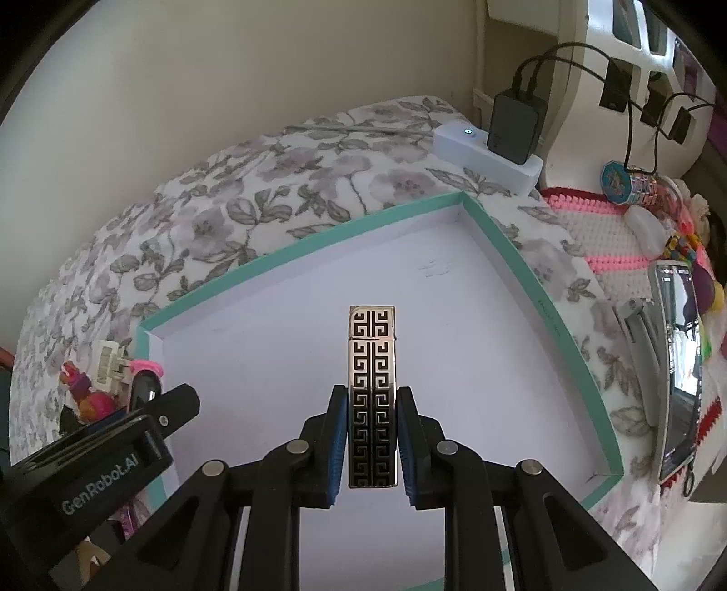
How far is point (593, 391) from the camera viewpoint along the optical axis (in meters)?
0.12

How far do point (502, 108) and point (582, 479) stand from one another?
0.947ft

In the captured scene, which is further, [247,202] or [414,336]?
[247,202]

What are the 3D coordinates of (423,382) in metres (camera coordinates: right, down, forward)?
(0.033, 0.037, 0.164)

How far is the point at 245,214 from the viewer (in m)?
0.25

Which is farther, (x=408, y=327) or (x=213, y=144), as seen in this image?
(x=213, y=144)

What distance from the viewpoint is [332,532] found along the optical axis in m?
0.13

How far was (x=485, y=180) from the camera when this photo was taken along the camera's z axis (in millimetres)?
237

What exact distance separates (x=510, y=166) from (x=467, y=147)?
48 mm

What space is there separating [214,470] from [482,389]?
0.15 m

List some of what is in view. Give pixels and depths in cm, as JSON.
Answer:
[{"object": "patterned lighter", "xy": [371, 391], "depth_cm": 11.0}]

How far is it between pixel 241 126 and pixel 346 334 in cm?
40.2

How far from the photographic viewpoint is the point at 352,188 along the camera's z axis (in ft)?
0.81

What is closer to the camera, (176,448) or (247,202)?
(176,448)

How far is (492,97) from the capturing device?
31.9cm

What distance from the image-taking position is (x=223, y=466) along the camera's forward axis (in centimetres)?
6.4

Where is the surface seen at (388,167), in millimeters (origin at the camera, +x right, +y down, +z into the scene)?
(21, -157, 256)

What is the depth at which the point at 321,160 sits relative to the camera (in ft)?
0.91
